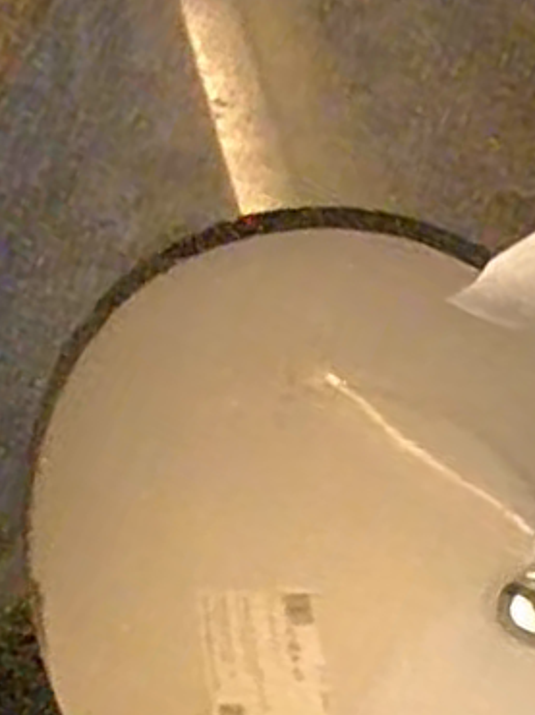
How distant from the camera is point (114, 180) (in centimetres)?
85.2

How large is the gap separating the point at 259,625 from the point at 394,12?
0.47 m

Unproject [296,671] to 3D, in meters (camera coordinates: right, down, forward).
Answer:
(0.018, 0.198, 0.802)

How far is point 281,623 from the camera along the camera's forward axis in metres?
0.82

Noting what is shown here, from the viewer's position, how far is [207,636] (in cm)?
80.8

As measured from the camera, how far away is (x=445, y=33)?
95.9cm

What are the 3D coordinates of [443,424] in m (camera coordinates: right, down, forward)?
(0.117, 0.044, 0.852)

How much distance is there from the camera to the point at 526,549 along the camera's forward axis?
0.84 meters

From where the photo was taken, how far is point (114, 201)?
33.23 inches

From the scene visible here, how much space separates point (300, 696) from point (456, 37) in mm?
485

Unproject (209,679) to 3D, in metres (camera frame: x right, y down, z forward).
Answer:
(-0.036, 0.198, 0.784)

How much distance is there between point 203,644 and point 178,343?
0.660 feet

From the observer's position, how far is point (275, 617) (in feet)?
2.70

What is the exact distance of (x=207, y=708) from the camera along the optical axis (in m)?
0.78

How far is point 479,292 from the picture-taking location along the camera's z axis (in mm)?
568
